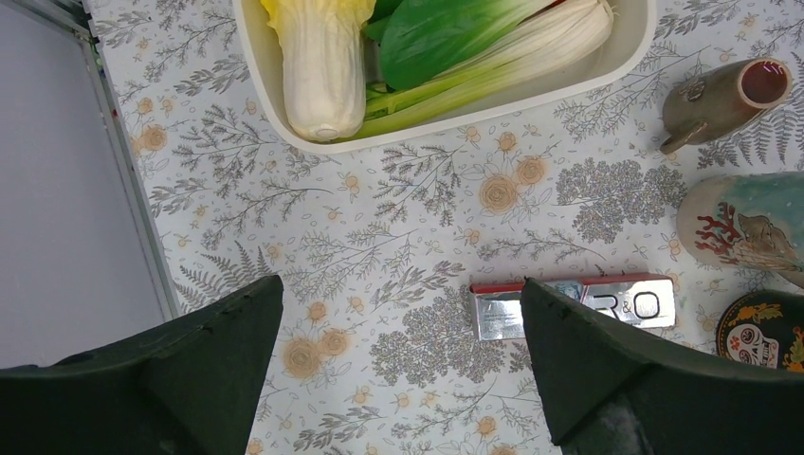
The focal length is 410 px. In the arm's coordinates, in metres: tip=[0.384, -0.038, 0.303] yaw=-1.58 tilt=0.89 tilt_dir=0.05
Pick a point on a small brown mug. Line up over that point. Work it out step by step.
Small brown mug: at (727, 97)
Where the gripper would land: (421, 254)
Offset right in the picture: about 0.260 m
Offset up in the picture: about 0.136 m
Picture right, in the arm's axes = (cos(yaw), sin(yaw)) = (cos(-1.58), sin(-1.58)) = (-0.009, -1.000)
Picture up, in the arm's axes = (-sin(yaw), cos(yaw)) = (1.000, -0.009)
Move = offset right * picture right + offset up * picture up = 0.260 * (-0.009, -1.000) + 0.136 * (1.000, -0.009) = (0.134, -0.261) m
Goal = tip + move = (0.384, -0.038) + (0.134, -0.261) = (0.518, -0.299) m
Distance to move = sqrt(0.134^2 + (-0.261)^2) = 0.293 m
Lined up before the move (within 0.02 m)? 0.293 >= 0.02, so no
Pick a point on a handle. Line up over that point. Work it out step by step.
Handle: at (674, 142)
Where the gripper would land: (421, 254)
Offset right in the picture: about 0.242 m
Offset up in the picture: about 0.109 m
Picture right, in the arm's axes = (cos(yaw), sin(yaw)) = (cos(-1.58), sin(-1.58)) = (-0.009, -1.000)
Picture up, in the arm's axes = (-sin(yaw), cos(yaw)) = (1.000, -0.009)
Move = offset right * picture right + offset up * picture up = 0.242 * (-0.009, -1.000) + 0.109 * (1.000, -0.009) = (0.107, -0.243) m
Goal = tip + move = (0.384, -0.038) + (0.107, -0.243) = (0.491, -0.281) m
Distance to move = sqrt(0.107^2 + (-0.243)^2) = 0.266 m
Lined up before the move (within 0.02 m)? 0.266 >= 0.02, so no
